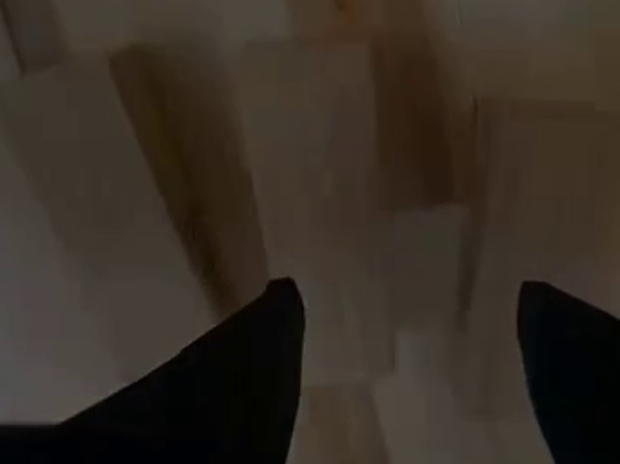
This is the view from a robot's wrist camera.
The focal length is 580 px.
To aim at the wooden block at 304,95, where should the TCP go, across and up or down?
You'd go 0.9 inches to the left and 1.5 inches up.
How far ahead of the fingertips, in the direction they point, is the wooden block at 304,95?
Looks like 0.8 inches.
